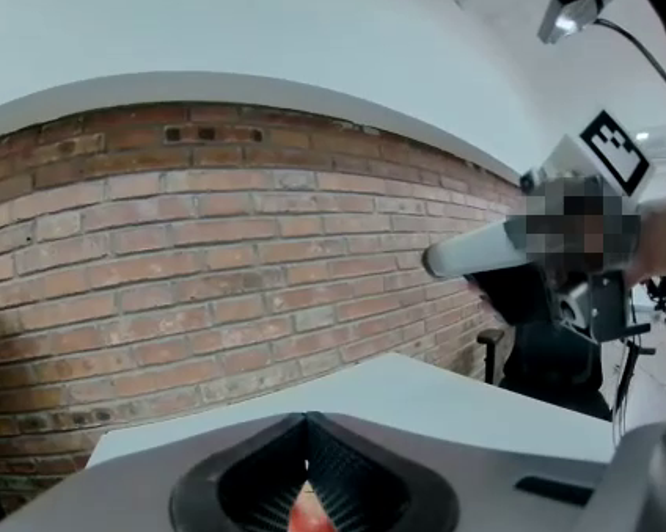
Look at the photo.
[INFO] depth of the surface at <417, 404> (inches): 16
[INFO] camera proximity the surface at <366, 240> vs the surface at <175, 275>: surface at <175, 275>
[INFO] further back: the surface at <190, 289> or the surface at <489, 234>: surface at <190, 289>
[INFO] depth at the surface at <280, 110> (inches): 22
[INFO] the surface at <299, 244>–the surface at <489, 234> distance (inches): 18
[INFO] the surface at <299, 244> depth (inches): 22
